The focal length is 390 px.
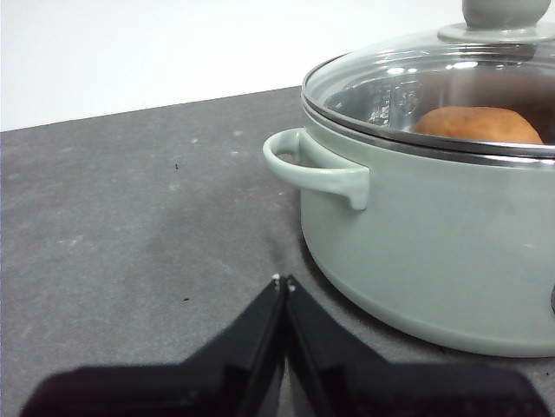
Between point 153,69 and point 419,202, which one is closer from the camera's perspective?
point 419,202

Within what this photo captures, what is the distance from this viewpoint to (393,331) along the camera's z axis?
26.2 cm

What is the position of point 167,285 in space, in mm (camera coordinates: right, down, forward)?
(-93, 61, 316)

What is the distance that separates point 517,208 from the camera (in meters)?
0.168

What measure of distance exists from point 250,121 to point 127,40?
0.264 m

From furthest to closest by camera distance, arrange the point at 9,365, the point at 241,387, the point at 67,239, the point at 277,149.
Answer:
1. the point at 67,239
2. the point at 9,365
3. the point at 277,149
4. the point at 241,387

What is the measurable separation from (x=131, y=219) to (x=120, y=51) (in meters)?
0.420

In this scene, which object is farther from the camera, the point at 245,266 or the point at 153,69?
the point at 153,69

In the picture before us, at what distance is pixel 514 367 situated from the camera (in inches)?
9.19

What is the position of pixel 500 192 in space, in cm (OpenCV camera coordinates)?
(9.2, -0.7, 16.8)

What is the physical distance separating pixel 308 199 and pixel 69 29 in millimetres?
603

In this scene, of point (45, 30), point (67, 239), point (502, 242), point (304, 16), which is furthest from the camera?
point (304, 16)

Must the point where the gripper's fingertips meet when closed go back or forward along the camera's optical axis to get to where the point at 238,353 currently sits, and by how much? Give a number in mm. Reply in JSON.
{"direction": "back", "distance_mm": 50}

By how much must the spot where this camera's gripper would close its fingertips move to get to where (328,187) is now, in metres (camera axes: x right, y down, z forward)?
(0.022, -0.038, 0.066)

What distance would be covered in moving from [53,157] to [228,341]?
1.919ft

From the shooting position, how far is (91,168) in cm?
52.3

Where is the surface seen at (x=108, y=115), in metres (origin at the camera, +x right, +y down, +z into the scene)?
(-0.317, -0.168, 0.715)

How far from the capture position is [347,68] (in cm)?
31.9

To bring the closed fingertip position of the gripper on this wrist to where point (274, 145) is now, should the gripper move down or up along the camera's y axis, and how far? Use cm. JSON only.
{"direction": "up", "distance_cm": 6.6}

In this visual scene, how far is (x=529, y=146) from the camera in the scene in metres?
0.158

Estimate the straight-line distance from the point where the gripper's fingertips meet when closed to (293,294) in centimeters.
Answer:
1.9

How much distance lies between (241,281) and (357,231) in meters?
0.126

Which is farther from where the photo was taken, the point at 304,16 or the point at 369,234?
the point at 304,16

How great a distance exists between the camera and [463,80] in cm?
31.6

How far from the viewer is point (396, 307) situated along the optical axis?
8.99 inches

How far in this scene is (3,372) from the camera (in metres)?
0.257

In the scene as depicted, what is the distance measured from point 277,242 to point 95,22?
21.55 inches
